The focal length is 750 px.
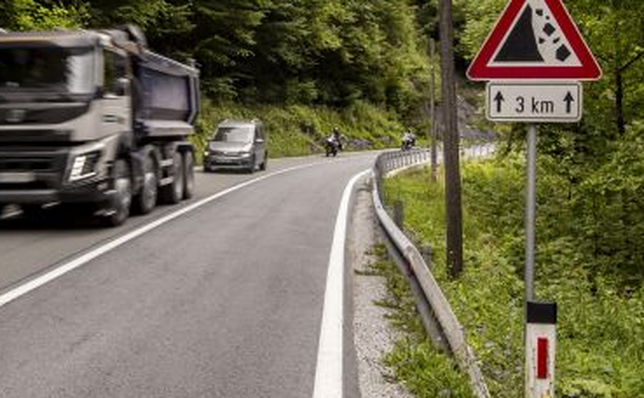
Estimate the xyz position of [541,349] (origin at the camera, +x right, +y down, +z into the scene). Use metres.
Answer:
(1.12, 0.77, 3.90)

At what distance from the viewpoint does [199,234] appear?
38.2 ft

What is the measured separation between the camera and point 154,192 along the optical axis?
14.5 m

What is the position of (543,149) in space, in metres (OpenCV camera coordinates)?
(4.46, -1.01, 15.36)

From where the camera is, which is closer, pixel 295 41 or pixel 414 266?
pixel 414 266

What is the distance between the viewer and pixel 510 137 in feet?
52.5

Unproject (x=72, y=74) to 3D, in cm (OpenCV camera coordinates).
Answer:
(-376, -188, 1111)

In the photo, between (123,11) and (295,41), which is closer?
(123,11)

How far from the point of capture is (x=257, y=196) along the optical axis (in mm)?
18304

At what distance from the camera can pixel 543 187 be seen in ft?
60.6

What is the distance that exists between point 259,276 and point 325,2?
120ft

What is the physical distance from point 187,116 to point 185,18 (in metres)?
16.1

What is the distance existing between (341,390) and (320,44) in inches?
1567

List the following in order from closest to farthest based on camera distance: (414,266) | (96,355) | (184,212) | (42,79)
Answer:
(96,355), (414,266), (42,79), (184,212)

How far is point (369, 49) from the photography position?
165 feet

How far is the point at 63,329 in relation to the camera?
20.0 ft

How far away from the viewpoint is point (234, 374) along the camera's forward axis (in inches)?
204

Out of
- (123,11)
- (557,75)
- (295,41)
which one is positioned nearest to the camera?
(557,75)

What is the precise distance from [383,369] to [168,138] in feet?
37.1

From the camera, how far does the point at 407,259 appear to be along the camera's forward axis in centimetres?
723

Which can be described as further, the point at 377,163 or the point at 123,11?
the point at 123,11

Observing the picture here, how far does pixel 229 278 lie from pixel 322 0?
119ft

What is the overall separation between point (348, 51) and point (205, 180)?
28.4 meters
